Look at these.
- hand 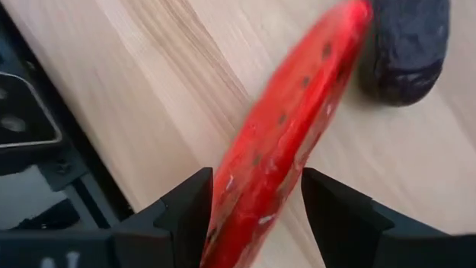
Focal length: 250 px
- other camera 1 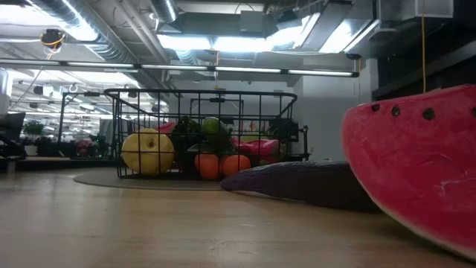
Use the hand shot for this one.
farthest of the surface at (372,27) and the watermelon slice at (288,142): The surface at (372,27)
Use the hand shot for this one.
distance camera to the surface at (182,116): 14.7 cm
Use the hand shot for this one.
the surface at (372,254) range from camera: 6.2 cm
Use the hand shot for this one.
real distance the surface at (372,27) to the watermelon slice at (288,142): 8.1 cm
